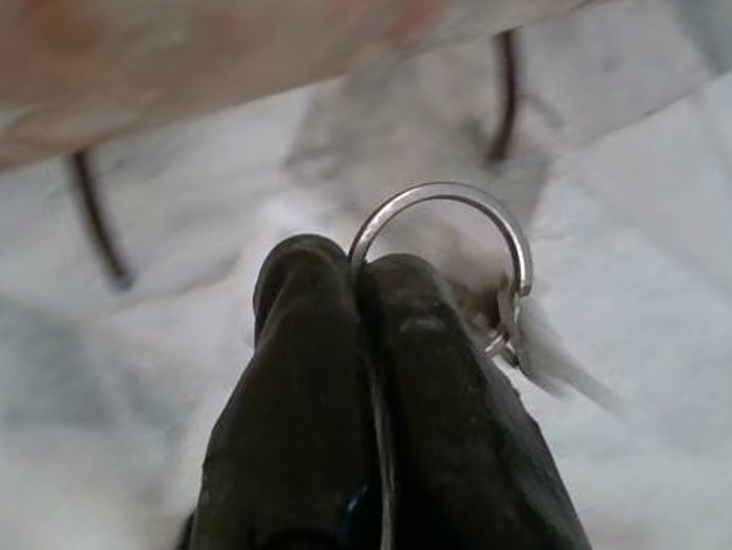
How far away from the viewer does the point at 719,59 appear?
0.833 metres

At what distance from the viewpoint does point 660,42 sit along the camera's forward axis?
82.5 cm

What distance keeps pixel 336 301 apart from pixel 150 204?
0.688 metres

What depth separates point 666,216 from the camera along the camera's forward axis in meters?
0.798

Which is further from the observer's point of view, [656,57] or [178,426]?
[656,57]

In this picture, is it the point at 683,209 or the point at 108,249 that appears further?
the point at 683,209

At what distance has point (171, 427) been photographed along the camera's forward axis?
2.162 feet

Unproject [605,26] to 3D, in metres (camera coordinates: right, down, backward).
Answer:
(0.323, -0.337, -0.817)

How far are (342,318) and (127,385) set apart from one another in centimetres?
65.7

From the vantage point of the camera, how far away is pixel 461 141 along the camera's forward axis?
0.770m

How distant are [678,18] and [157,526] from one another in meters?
0.917

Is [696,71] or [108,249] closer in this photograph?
[108,249]

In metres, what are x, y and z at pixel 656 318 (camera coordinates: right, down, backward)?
(0.362, 0.053, -0.780)

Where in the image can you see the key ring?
(449, 240)

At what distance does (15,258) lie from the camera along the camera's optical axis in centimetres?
68.0

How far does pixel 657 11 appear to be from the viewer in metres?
0.830

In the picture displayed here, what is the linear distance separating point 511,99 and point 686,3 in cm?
31.1

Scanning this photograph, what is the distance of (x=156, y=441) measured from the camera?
2.151 feet
